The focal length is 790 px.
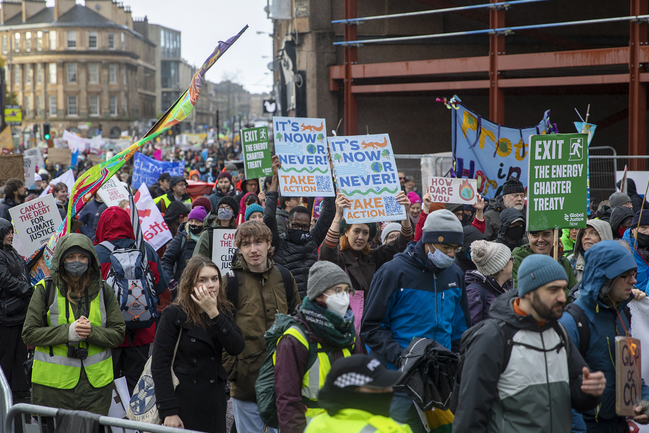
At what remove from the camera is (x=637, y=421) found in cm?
420

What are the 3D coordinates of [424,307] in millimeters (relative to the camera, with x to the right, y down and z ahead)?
(592, 537, 4660)

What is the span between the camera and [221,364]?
188 inches

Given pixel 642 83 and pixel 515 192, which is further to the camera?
pixel 642 83

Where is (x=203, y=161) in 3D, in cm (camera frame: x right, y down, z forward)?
(-530, -242, 3442)

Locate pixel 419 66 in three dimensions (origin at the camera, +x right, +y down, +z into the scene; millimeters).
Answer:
(2153, -3388, 17889)

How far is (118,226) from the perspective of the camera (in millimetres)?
6172

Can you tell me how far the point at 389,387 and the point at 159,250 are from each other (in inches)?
298

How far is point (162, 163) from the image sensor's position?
16.2 metres

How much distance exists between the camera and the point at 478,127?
12.3 meters

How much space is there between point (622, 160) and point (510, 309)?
1589 cm

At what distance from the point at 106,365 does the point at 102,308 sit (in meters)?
0.39

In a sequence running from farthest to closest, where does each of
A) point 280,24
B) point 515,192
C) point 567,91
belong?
point 280,24 → point 567,91 → point 515,192

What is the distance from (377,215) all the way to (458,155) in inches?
186

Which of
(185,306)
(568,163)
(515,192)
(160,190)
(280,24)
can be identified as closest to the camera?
(185,306)

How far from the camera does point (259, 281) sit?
5.12 m

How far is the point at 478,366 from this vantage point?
11.6 ft

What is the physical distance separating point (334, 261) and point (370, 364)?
350cm

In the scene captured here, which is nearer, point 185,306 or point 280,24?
point 185,306

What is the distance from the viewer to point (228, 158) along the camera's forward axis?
37.1 meters

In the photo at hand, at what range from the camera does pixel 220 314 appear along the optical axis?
4511mm

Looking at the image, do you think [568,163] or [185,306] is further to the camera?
[568,163]

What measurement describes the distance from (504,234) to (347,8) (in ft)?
44.2
